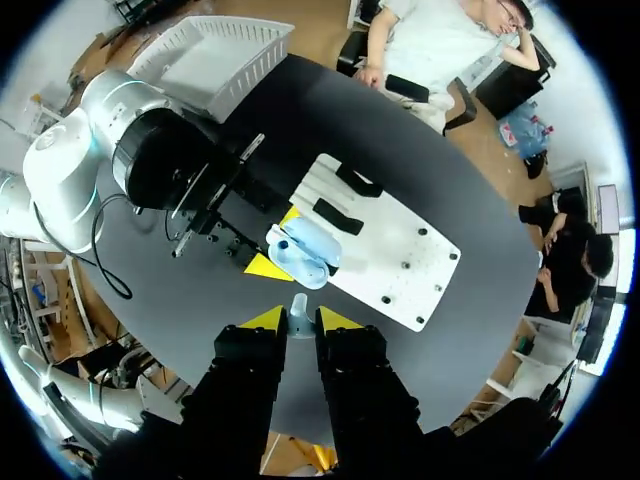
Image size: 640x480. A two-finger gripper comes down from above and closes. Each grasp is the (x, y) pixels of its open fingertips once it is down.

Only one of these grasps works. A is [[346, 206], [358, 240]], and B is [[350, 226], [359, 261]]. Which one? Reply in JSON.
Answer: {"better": "A", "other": "finger_hits_object"}

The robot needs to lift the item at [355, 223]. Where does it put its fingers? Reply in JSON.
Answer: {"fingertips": [[311, 196], [361, 235]]}

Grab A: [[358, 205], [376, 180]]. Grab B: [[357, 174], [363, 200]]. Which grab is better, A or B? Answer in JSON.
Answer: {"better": "A", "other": "finger_hits_object"}

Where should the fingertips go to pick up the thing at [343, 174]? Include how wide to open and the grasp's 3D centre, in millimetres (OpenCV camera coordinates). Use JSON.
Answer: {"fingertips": [[348, 195], [363, 173]], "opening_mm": 42, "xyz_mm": [69, -71, 296]}

